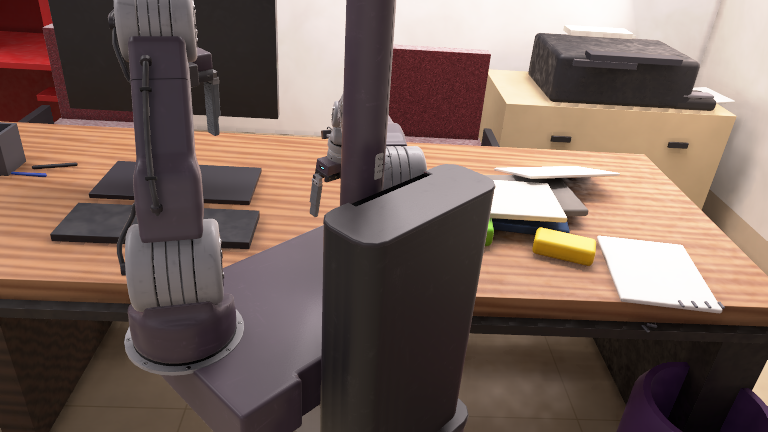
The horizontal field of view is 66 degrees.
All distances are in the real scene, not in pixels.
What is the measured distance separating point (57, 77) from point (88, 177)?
45.98 inches

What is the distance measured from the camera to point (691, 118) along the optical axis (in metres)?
2.91

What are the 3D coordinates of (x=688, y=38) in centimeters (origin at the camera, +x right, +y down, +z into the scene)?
(181.0, -105.5, 351.4)

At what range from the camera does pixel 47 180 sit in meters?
1.79

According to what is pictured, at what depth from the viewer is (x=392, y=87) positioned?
2.76 m

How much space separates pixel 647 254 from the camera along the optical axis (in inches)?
63.47

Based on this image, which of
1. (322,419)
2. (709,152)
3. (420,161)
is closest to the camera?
(322,419)

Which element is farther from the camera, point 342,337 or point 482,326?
point 482,326

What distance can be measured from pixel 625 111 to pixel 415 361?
254.2 centimetres

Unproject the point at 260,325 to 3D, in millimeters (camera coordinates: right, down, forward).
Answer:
(-163, 145, 782)

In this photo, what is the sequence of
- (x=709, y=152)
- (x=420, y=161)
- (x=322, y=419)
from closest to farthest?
(x=322, y=419) → (x=420, y=161) → (x=709, y=152)

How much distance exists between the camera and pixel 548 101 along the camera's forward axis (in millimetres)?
2922

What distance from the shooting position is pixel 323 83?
3.60m

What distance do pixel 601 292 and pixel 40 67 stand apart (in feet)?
8.72

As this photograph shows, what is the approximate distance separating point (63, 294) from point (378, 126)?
1080 millimetres

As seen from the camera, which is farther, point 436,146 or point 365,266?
point 436,146

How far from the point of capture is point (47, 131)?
6.912ft

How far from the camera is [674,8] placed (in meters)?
3.43

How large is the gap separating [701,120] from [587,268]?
181.3cm

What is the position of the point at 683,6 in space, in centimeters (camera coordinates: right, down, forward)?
(173.4, -121.3, 342.2)

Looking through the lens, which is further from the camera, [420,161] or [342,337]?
[420,161]

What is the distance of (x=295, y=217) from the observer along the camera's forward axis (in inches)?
66.57

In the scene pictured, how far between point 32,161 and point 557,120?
2.24 meters
